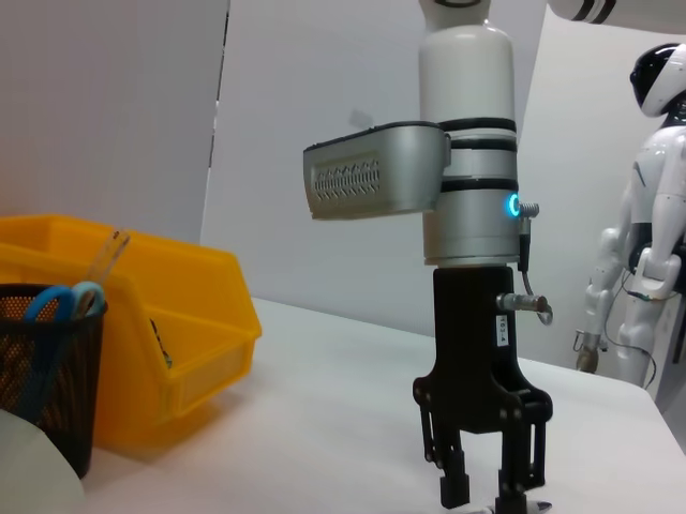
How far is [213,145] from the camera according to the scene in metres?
0.882

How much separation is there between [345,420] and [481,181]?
0.264 meters

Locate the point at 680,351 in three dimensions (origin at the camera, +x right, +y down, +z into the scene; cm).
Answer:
(96.6, 26.2, 185.4)

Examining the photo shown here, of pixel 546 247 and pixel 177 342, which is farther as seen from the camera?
pixel 546 247

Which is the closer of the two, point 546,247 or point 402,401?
point 402,401

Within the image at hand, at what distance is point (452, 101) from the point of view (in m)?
0.358

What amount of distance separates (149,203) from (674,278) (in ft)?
4.677

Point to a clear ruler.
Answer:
(108,258)

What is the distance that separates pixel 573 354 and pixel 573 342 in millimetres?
50

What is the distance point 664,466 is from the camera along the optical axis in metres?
0.546

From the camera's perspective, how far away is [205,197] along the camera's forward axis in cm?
89.2

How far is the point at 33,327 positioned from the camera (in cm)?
34.8

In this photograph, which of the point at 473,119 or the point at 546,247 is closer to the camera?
the point at 473,119

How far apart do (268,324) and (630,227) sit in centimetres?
155.4

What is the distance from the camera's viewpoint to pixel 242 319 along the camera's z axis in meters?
0.533

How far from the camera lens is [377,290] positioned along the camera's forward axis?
858 mm

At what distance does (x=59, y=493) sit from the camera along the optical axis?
0.291 m

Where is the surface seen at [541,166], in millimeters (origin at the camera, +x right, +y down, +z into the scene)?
(716, -323, 2285)
